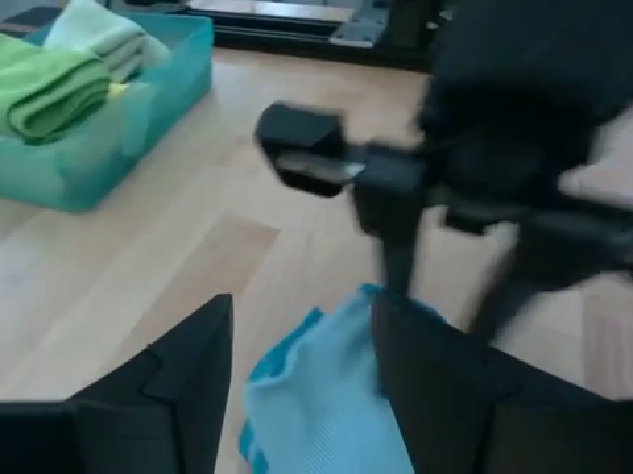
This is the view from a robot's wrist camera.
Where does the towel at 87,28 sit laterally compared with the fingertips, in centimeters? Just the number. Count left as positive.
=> 18.4
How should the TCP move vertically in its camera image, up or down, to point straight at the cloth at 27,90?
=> up
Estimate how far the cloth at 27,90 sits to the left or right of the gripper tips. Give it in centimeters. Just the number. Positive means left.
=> 18.3
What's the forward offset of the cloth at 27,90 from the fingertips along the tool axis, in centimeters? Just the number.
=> 22.6
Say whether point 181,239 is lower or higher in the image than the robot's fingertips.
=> higher
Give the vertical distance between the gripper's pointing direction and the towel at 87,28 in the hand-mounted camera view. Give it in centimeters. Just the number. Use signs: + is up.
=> 11.0
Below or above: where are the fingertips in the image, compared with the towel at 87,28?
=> below
